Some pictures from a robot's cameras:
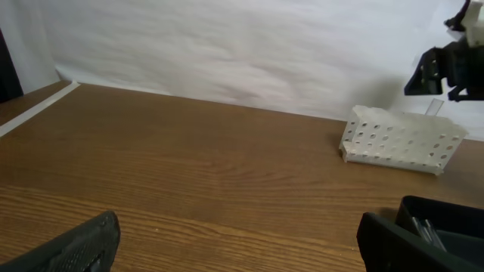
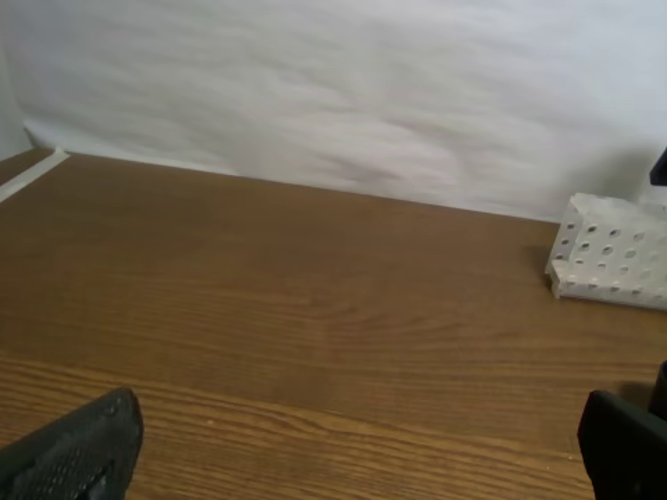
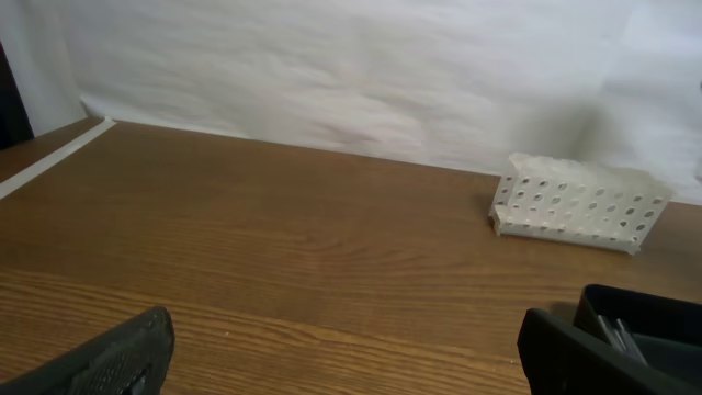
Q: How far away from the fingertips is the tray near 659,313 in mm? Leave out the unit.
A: 371
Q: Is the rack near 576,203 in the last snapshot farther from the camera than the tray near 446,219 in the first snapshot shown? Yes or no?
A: Yes
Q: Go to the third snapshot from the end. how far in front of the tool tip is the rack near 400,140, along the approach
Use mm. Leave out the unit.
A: 329
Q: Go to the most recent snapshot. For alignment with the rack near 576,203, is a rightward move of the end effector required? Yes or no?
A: Yes
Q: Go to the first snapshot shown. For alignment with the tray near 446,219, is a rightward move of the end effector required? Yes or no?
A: Yes
